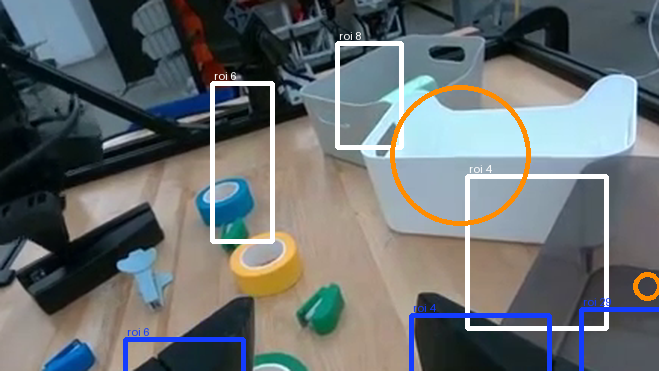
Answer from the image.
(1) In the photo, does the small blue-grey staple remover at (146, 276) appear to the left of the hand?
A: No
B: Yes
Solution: B
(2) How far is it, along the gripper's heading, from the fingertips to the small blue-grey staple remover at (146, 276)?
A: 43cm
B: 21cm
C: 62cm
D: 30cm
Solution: D
